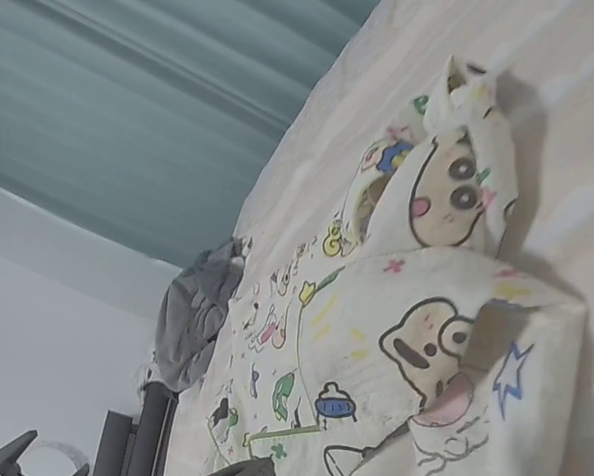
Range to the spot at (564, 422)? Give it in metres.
Relative to the camera, the spot at (564, 422) sits at a depth of 0.086 m.
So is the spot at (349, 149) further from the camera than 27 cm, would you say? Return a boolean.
True
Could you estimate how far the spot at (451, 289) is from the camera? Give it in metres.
The range from the camera to the spot at (451, 289) is 0.126 m.
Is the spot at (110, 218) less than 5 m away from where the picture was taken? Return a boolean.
True
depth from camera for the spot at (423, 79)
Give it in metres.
In camera coordinates, the spot at (423, 79) has a depth of 0.351 m.
